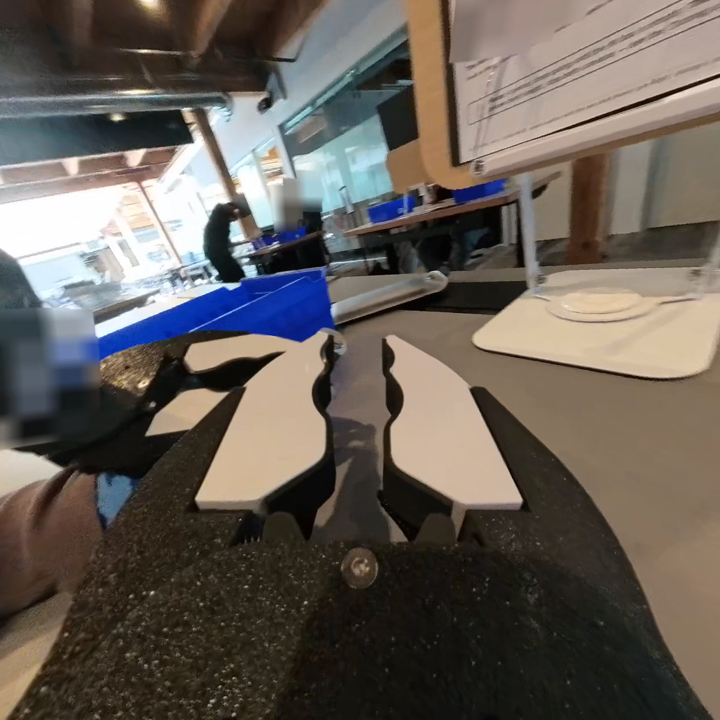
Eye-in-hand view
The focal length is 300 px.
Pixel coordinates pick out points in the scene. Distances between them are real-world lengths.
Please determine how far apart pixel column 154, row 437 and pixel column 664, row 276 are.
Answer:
Roughly 47.1 centimeters
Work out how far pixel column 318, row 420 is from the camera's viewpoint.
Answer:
Roughly 8.2 centimeters
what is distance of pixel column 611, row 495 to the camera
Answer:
Roughly 15.2 centimeters
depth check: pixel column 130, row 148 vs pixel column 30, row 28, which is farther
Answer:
Pixel column 130, row 148
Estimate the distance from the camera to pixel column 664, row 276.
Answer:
Roughly 31.8 centimeters
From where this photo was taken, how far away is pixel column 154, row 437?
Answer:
Roughly 14.6 centimeters
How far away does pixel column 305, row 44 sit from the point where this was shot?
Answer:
Roughly 409.3 centimeters
